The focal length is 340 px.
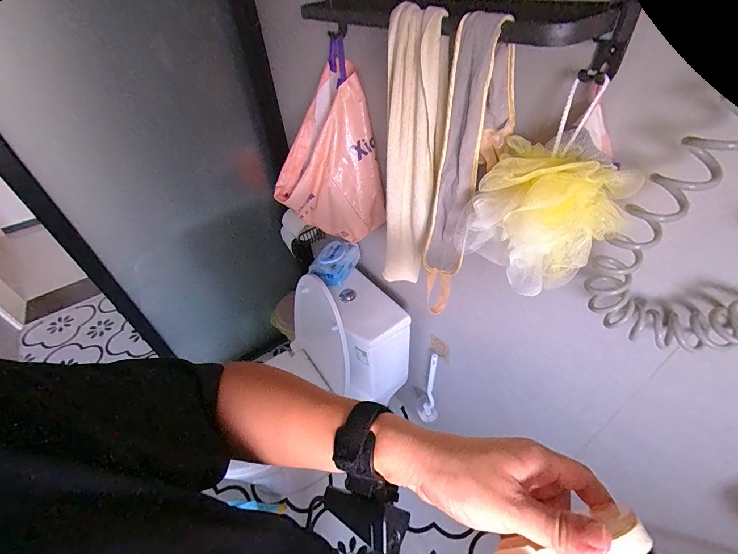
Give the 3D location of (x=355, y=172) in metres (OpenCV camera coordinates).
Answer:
(-0.034, -0.265, 0.858)

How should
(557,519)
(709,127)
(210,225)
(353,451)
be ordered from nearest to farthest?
(557,519), (353,451), (709,127), (210,225)

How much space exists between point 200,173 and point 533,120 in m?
0.933

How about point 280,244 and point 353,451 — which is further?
point 280,244

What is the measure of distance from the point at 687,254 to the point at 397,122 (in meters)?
0.420

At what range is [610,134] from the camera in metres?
0.417

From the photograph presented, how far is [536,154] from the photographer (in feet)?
1.437

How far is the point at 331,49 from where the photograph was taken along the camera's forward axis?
0.794m

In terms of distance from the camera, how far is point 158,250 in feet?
4.445

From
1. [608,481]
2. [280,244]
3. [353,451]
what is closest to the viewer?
[353,451]

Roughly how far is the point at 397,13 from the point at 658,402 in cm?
70.2

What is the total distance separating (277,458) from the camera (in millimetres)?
317

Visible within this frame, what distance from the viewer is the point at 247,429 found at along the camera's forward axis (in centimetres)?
31.5

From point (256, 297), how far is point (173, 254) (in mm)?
389

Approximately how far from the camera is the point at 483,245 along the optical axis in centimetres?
49.1

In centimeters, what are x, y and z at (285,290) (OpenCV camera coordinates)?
(-39.4, 6.5, 159.4)

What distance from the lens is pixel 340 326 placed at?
96.1 cm

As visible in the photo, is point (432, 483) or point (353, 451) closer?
point (432, 483)

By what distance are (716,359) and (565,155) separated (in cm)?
34.0

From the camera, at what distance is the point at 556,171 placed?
39.4cm

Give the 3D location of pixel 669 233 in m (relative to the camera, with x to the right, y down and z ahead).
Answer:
(0.364, -0.053, 0.411)

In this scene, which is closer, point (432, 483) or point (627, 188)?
point (432, 483)

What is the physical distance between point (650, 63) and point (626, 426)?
0.577 metres
